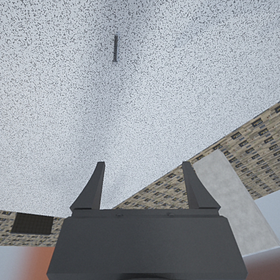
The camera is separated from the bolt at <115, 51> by 19.1 centimeters.
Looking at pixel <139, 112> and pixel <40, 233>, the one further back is pixel <40, 233>.
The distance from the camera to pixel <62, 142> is 28.6 centimeters.
